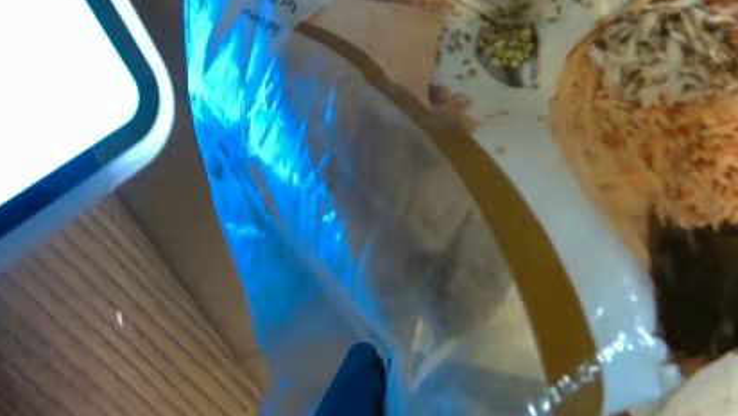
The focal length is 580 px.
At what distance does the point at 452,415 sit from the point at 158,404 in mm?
228

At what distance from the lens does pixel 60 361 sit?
0.229 m

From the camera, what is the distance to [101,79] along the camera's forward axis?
161 millimetres

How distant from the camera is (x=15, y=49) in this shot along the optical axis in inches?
5.69

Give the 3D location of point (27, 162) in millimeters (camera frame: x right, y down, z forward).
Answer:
(-82, -11, 147)

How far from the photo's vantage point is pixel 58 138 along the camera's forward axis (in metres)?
0.152

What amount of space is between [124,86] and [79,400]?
131 mm

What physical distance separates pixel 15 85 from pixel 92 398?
141 millimetres

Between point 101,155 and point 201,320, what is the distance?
154 millimetres

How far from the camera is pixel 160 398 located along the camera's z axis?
26.8cm

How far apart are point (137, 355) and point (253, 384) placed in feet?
0.257

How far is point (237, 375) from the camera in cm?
31.4

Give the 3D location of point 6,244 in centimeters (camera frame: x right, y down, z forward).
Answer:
(-8.5, 0.8, 14.5)

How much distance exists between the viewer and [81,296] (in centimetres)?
24.3

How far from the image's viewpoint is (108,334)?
25.1 cm

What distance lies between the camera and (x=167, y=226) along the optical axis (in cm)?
28.4

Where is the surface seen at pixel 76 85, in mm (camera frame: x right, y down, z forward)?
(-76, -32, 156)
